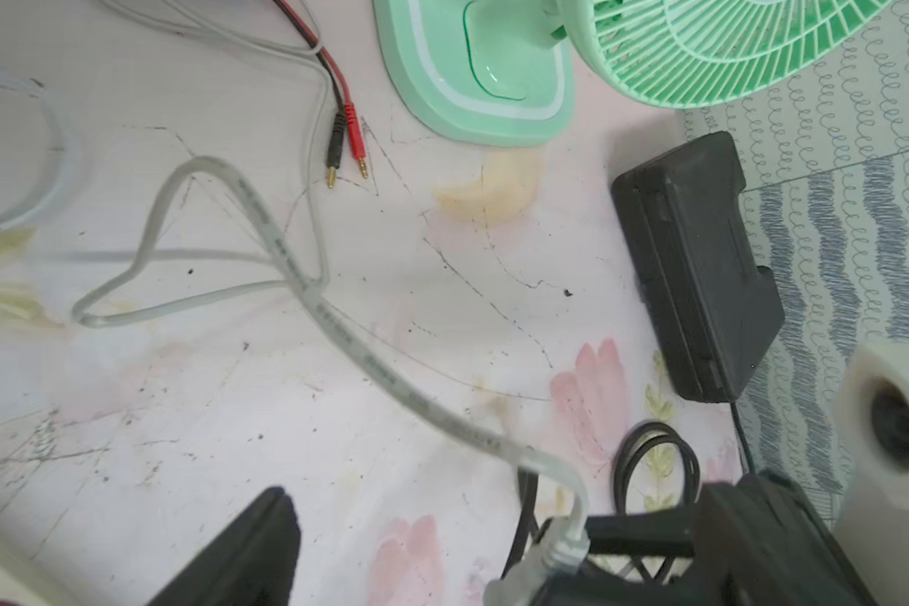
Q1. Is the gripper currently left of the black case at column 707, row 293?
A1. Yes.

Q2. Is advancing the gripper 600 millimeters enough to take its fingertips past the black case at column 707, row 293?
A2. Yes.

